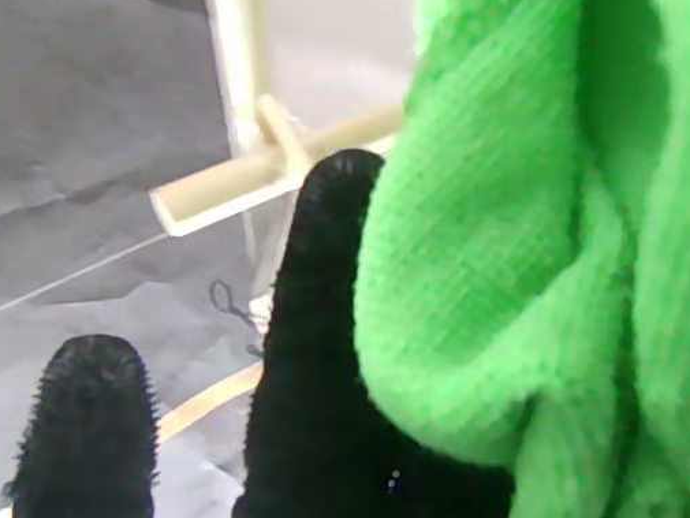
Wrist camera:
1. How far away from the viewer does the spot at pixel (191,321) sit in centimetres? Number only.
54.3
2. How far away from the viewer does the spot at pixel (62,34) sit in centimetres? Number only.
43.0
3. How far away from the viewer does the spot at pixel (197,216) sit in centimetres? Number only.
23.6
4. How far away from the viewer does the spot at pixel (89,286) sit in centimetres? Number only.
49.2
